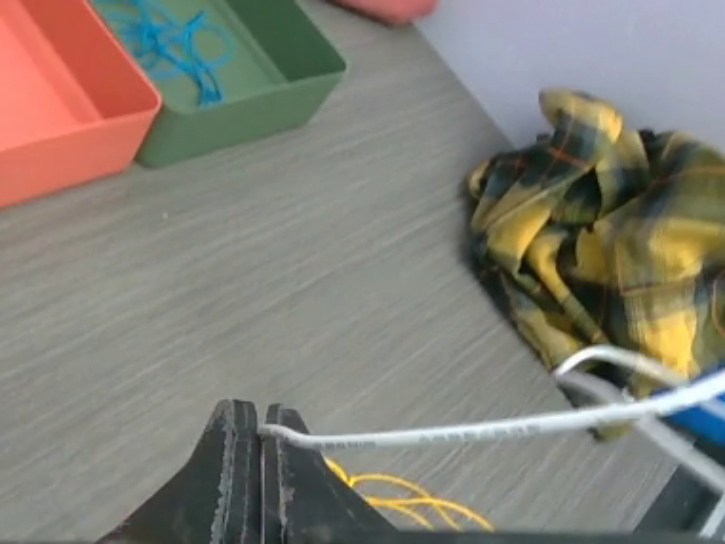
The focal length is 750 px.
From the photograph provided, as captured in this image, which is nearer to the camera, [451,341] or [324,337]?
[324,337]

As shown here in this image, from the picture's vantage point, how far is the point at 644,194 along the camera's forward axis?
0.609 m

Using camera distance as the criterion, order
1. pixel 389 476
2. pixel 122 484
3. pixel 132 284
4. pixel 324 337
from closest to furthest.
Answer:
pixel 122 484 < pixel 132 284 < pixel 389 476 < pixel 324 337

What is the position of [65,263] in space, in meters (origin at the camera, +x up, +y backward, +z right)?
(0.006, -0.426, -0.175)

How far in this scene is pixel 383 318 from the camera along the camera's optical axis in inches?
21.54

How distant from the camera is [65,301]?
1.354ft

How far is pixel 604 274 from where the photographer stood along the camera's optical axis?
2.002ft

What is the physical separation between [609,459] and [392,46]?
435mm

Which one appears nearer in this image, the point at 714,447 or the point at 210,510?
the point at 210,510

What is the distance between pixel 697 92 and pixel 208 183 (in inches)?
18.14

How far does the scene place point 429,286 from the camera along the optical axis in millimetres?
595

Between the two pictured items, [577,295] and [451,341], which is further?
[577,295]

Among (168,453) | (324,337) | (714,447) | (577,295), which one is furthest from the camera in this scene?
(714,447)

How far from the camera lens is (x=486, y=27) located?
82.0 cm

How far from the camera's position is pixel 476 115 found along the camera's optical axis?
2.555 feet

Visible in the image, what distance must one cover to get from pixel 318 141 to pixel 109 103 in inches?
7.26

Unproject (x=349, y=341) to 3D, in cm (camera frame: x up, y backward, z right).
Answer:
(-4.8, -51.7, -1.0)

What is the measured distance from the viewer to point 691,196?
56.5 cm

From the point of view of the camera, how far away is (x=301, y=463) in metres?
0.104

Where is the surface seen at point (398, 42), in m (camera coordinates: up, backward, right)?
(0.227, -0.772, 0.034)

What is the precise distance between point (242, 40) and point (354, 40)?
13.7 cm

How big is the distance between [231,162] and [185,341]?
161 millimetres

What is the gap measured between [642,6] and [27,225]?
57.9cm
